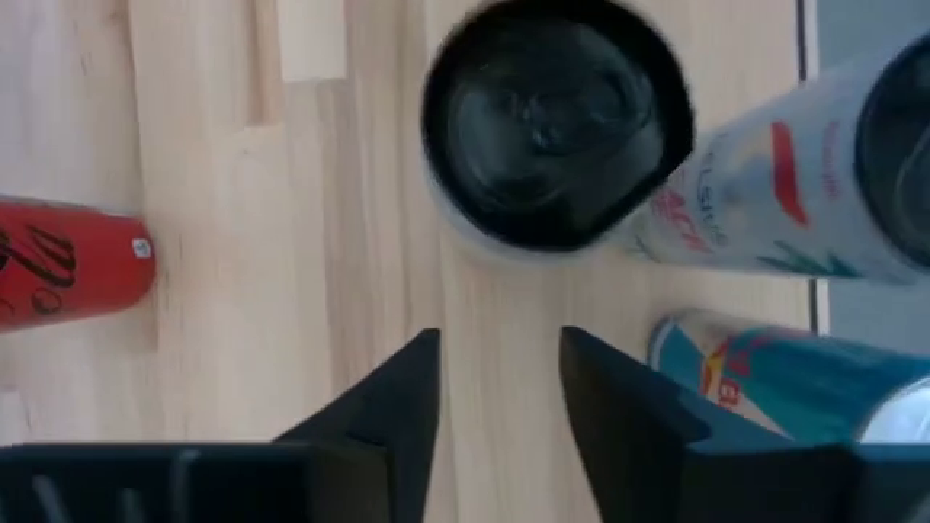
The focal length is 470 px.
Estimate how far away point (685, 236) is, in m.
0.171
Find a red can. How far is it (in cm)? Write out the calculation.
Position in the image: (76, 249)
Opposite edges: (77, 207), (77, 317)
Size in the image = 317 - 207 = 110 px
Real size ≈ 5.8 cm
Depth = focal length * real size / size in the image = 470 * 5.8 / 110 = 24.8 cm
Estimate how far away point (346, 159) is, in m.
0.294
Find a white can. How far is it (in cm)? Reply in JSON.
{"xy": [766, 205], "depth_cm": 11.9}
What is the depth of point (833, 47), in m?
0.276
